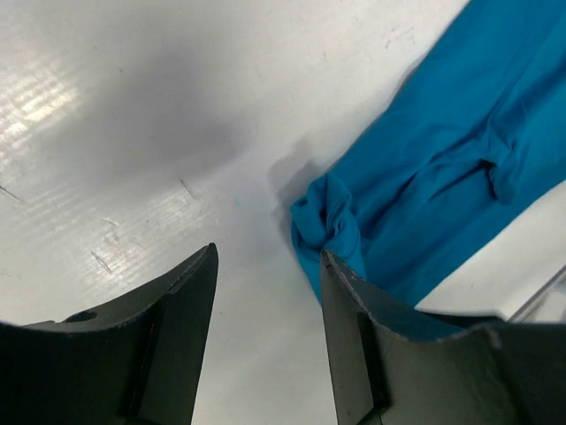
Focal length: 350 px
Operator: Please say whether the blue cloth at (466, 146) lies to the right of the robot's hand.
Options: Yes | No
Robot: Yes
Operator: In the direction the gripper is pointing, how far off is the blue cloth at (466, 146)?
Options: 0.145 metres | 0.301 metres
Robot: 0.145 metres
